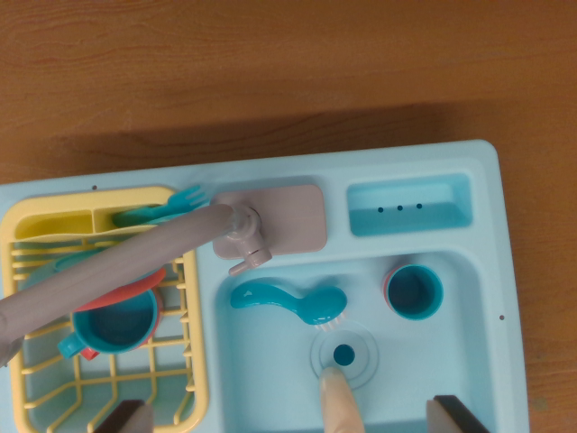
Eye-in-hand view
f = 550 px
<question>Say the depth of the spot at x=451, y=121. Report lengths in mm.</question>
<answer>Close to 519 millimetres.</answer>
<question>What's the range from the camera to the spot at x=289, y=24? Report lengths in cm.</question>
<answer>Somewhere near 52.4 centimetres.</answer>
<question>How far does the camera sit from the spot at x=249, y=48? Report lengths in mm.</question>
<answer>Close to 524 millimetres.</answer>
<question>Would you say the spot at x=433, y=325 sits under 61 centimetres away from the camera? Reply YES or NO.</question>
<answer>YES</answer>
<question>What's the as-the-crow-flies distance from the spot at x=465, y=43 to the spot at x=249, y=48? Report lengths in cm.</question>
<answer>Just about 20.3 centimetres.</answer>
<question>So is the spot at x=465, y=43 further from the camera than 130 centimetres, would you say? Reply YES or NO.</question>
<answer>NO</answer>
